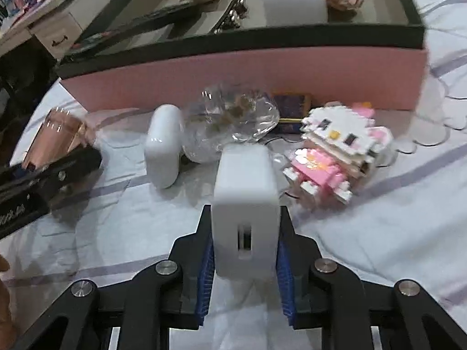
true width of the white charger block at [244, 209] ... 2.2 cm.
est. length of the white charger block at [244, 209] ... 5.4 cm.
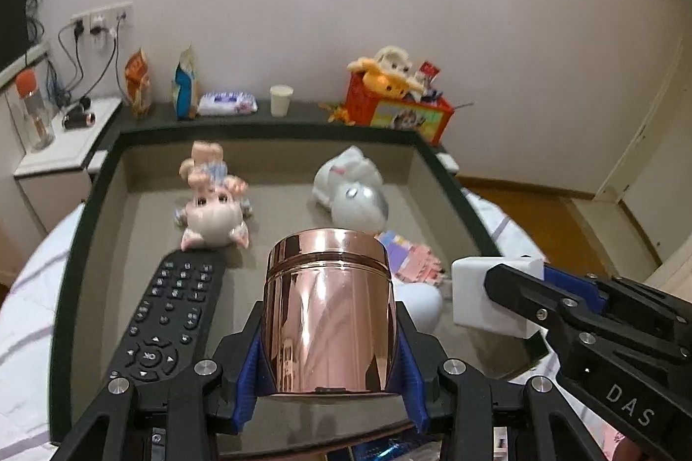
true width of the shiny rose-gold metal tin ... 4.2 cm.
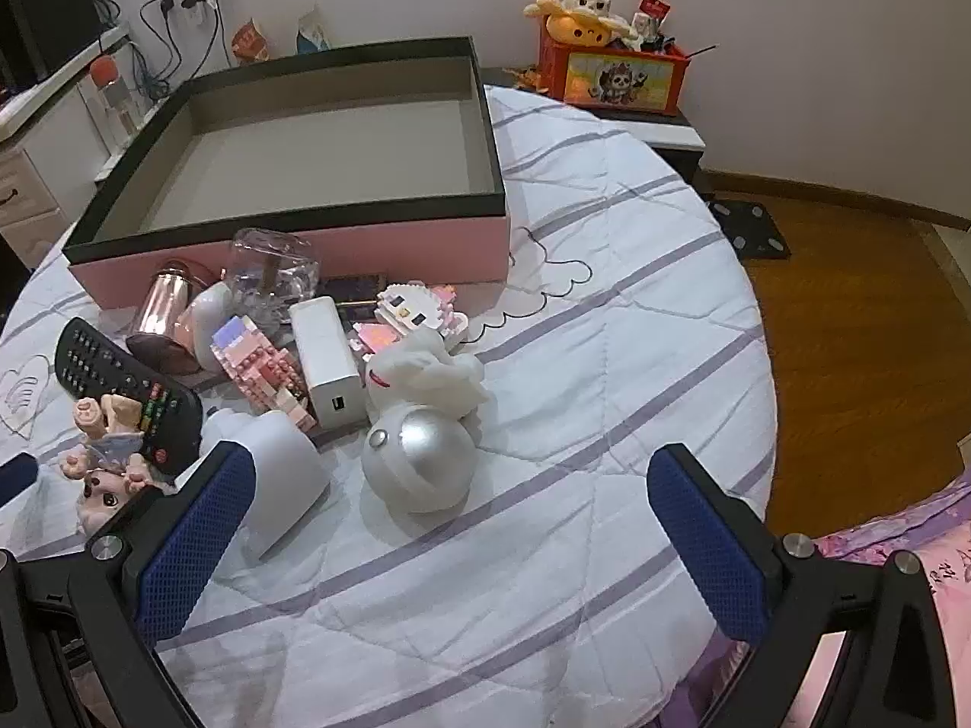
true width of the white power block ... 2.4 cm.
